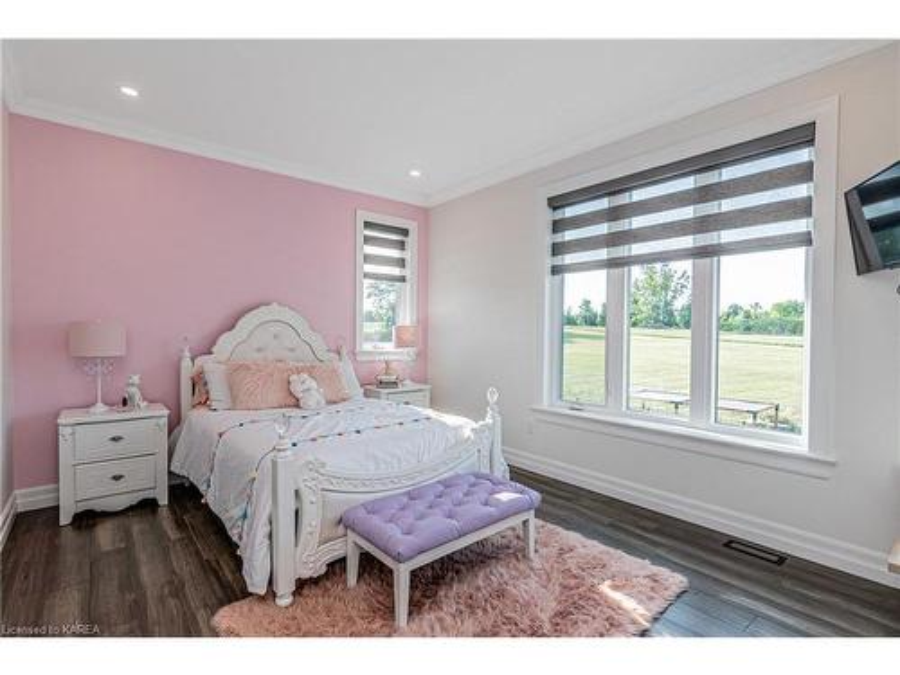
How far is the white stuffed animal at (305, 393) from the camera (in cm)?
340.2
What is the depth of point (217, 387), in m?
3.36
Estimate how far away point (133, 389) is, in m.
3.16
